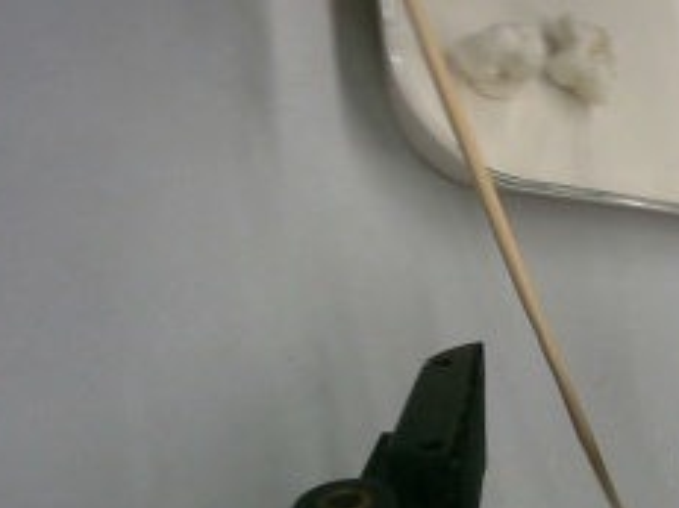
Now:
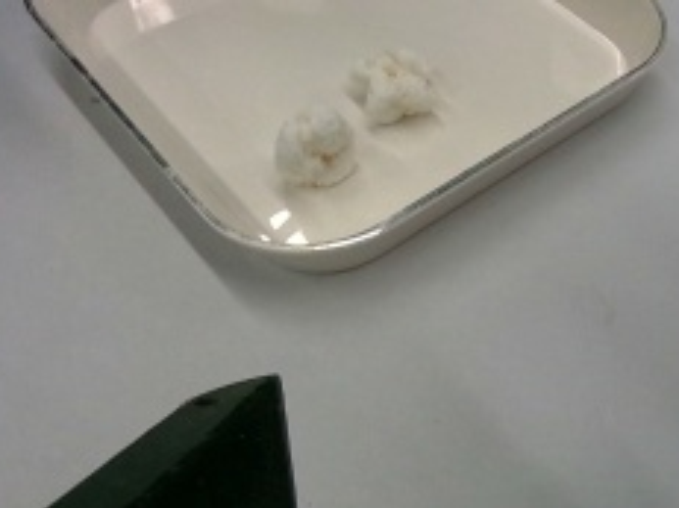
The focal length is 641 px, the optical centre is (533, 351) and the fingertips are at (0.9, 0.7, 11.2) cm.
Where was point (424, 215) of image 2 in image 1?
[538, 194]
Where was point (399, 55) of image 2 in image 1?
[609, 42]
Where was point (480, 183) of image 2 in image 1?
[587, 200]
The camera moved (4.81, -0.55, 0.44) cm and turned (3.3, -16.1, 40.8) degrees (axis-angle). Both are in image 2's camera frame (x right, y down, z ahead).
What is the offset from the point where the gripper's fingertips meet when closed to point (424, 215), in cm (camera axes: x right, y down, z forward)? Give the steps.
In image 1: (538, 194)
Lens distortion: small
Corrected for the turn = (538, 194) rotated by (-3.3, 16.1, -40.8) degrees = (613, 200)
Disparity in x = 613 - 424 = 189 px
Pixels from centre = 613 - 533 = 80 px
Depth = (focal length * move right - pixels from centre * move ahead) / disparity = (641 * 4.81 - 80 * 0.44) / 189 = (3083.21 - 35.2) / 189 = 3048.01 / 189 = 16.1 cm
Right of the camera = (x - centre x) * depth / focal length = (424 - 533) * 16.1 / 641 = -2.7 cm
Down from the camera = (y - centre y) * depth / focal length = (215 - 351) * 16.1 / 641 = -3.4 cm
From the fingertips = (right, down, depth) - fingertips = (-2.7, -3.4, 16.1) - (0.9, 0.7, 11.2) = (-3.6, -4.1, 4.9) cm
Between the fingers? no
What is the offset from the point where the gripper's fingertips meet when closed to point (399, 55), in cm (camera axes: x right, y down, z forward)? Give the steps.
In image 1: (609, 42)
Lens distortion: small
Corrected for the turn = (609, 42) rotated by (-3.3, 16.1, -40.8) degrees = (566, 41)
Disparity in x = 566 - 399 = 167 px
Pixels from centre = 566 - 533 = 33 px
Depth = (focal length * move right - pixels from centre * move ahead) / disparity = (641 * 4.81 - 33 * 0.44) / 167 = (3083.21 - 14.52) / 167 = 3068.69 / 167 = 18.4 cm
Right of the camera = (x - centre x) * depth / focal length = (399 - 533) * 18.4 / 641 = -3.8 cm
Down from the camera = (y - centre y) * depth / focal length = (55 - 351) * 18.4 / 641 = -8.5 cm
From the fingertips = (right, down, depth) - fingertips = (-3.8, -8.5, 18.4) - (0.9, 0.7, 11.2) = (-4.7, -9.2, 7.2) cm
Between the fingers? no
